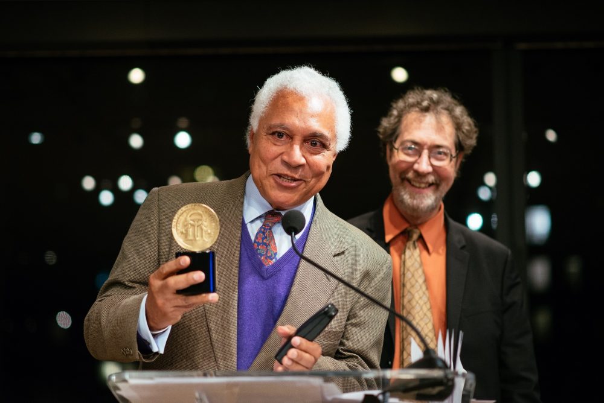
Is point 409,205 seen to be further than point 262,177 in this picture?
Yes

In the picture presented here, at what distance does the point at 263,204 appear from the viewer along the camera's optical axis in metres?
2.34

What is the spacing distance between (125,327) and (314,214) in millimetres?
746

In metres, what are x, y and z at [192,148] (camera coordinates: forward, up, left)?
(4.37, 0.30, 0.63)

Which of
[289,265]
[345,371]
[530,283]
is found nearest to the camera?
[345,371]

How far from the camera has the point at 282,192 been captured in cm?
229

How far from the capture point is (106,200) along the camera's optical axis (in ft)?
14.3

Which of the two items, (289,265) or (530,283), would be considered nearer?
(289,265)

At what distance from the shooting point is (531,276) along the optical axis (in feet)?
14.0

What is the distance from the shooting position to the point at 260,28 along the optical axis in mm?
4266

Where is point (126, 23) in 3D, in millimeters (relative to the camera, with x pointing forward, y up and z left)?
(4277, 1008, 991)

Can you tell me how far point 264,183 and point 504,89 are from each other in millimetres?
2463

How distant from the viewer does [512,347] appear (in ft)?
10.6

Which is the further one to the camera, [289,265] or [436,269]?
[436,269]

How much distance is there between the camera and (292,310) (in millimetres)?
2156

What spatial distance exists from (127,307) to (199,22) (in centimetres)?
267

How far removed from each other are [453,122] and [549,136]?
1.15 metres

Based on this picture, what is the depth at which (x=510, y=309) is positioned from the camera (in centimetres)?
329

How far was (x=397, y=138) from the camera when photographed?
340cm

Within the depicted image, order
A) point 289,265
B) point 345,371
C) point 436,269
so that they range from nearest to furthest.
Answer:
point 345,371, point 289,265, point 436,269

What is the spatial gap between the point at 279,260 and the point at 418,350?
61cm

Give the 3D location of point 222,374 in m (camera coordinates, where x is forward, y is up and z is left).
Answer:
(1.49, -0.34, 0.16)

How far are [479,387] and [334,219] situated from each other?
1.15 m
